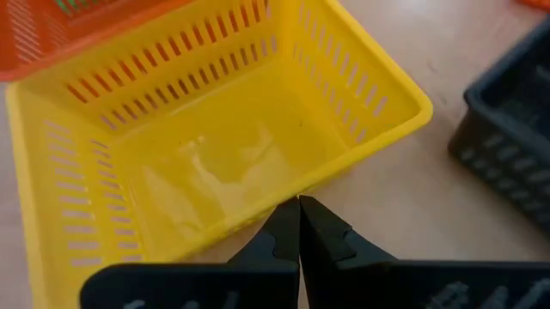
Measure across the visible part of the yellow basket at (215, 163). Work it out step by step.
Actual size ≈ 14.7 cm
Edges: (22, 212), (384, 52)
Size in the image = √((384 - 22)² + (212 - 52)²) = 396 px
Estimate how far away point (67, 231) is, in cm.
10.2
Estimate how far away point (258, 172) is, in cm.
16.0
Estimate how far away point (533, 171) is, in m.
0.114
